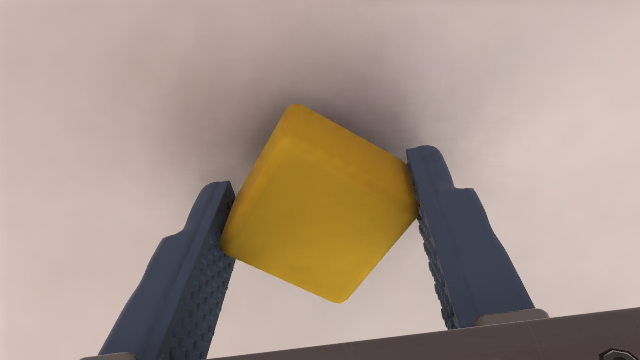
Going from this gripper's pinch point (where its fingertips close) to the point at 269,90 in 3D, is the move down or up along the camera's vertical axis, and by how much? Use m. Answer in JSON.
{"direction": "up", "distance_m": 0.034}

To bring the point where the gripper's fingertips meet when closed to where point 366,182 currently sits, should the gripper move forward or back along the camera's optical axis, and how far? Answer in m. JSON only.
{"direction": "back", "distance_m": 0.035}

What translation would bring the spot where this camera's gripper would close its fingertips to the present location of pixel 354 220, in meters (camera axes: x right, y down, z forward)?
(0.009, 0.008, -0.030)

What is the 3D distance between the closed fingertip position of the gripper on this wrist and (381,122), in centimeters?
3.2

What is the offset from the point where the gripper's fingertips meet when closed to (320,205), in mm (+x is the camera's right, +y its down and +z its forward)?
(0, 4, -32)

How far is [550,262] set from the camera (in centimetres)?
18.6

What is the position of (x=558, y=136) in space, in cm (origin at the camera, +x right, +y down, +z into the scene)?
(8.4, -1.5, 15.8)

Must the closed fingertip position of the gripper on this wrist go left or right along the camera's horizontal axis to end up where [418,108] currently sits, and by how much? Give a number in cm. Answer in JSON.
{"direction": "right", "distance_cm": 3.3}

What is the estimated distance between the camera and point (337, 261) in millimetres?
132

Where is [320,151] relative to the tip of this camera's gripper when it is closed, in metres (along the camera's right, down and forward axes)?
(0.000, -0.011, -0.037)

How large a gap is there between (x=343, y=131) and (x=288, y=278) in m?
0.048

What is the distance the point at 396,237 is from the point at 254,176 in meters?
0.044

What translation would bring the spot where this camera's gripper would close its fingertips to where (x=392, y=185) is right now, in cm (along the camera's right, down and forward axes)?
(2.0, -0.2, -3.1)

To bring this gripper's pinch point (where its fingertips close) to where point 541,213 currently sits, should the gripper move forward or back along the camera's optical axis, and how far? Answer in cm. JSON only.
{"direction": "forward", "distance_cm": 1.9}

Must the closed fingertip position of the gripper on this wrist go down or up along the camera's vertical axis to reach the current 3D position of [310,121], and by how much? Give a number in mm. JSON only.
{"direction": "up", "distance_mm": 20}

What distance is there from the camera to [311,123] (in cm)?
12.8

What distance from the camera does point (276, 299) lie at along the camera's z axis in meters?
0.202

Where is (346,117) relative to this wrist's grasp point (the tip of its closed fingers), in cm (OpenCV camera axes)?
(0.9, -2.5, 0.2)

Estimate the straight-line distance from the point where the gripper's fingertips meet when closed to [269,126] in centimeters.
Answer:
2.9

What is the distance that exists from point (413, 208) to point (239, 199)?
5.2cm
